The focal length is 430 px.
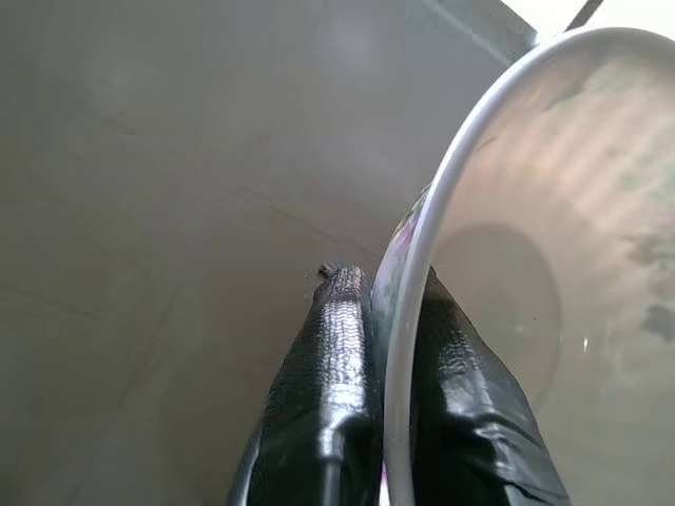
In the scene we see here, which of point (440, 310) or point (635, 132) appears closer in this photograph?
point (440, 310)

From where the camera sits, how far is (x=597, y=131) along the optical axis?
114 millimetres

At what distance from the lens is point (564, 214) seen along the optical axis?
13.3 centimetres

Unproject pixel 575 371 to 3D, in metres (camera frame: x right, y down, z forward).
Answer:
(0.079, 0.041, 0.142)

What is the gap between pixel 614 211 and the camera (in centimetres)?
13.1

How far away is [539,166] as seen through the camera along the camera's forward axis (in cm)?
12.2

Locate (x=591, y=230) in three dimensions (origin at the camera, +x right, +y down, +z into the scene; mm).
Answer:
(80, -6, 135)

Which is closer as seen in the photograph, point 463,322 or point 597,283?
point 463,322

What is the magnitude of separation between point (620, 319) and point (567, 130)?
0.069 meters

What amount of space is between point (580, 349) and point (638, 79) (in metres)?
0.088

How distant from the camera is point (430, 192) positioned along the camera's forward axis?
6.2 cm

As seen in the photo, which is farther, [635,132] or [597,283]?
[597,283]

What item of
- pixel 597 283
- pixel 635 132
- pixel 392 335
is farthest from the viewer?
pixel 597 283

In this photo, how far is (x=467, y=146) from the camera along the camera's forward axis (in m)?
0.062

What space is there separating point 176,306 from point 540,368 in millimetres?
448

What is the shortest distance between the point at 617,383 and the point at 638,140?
78 mm

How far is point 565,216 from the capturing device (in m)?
0.133

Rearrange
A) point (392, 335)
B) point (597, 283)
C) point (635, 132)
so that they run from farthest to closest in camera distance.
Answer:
1. point (597, 283)
2. point (635, 132)
3. point (392, 335)

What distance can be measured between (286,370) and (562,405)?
118 millimetres

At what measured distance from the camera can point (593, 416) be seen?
0.139 meters

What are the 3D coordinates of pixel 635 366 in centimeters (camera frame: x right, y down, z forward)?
(9.6, 3.8, 13.8)

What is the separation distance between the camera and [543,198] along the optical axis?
5.09 inches

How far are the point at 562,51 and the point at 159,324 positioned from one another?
527mm
